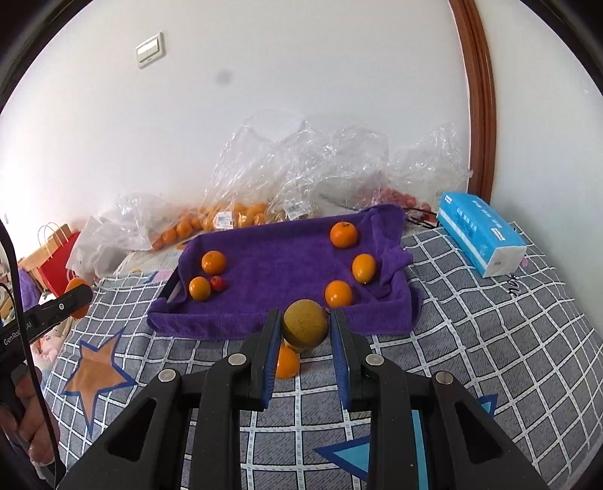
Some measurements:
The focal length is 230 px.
**Question:** Range to the point at x=390, y=95? (in centimeters)
**Answer:** It's about 40.8 cm away.

**Question:** Which one's nearer, the point at x=166, y=153 or the point at x=123, y=276?
**Answer:** The point at x=123, y=276 is closest.

**Question:** between the point at x=446, y=368 and the point at x=467, y=290 which is further from camera
**Answer:** the point at x=467, y=290

**Question:** camera to the point at x=338, y=63 distance pls
(in centimeters)
**Answer:** Looks like 37.2 cm.

**Question:** How far does the point at x=467, y=290 sit from the point at x=446, y=368? (in centimeters)
**Answer:** My estimate is 11.2 cm.

